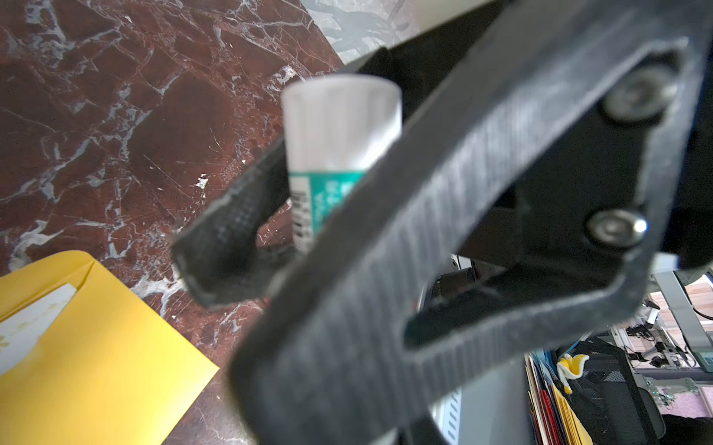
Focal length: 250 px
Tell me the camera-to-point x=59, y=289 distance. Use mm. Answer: 150 mm
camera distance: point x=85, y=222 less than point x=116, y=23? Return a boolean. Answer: true
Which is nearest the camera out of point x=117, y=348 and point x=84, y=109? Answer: point x=117, y=348
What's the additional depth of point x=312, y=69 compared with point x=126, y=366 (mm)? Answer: 270 mm
